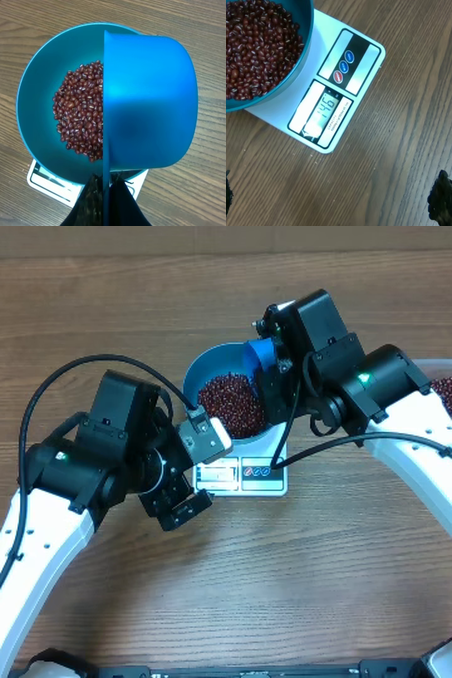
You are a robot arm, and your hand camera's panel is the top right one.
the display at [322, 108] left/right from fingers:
1.5 cm to the left
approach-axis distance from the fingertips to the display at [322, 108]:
16.0 cm
